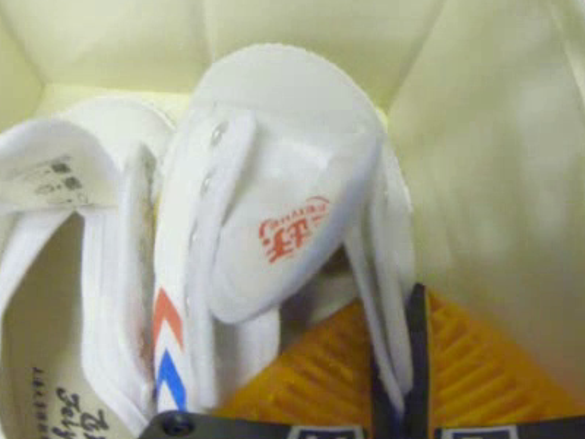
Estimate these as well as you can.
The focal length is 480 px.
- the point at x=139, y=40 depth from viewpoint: 19.9 centimetres
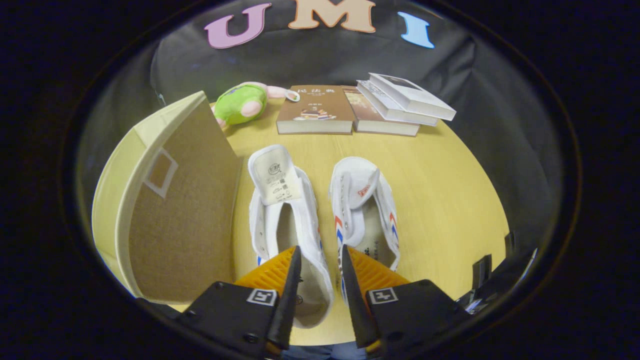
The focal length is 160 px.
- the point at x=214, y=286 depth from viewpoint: 6.0 centimetres
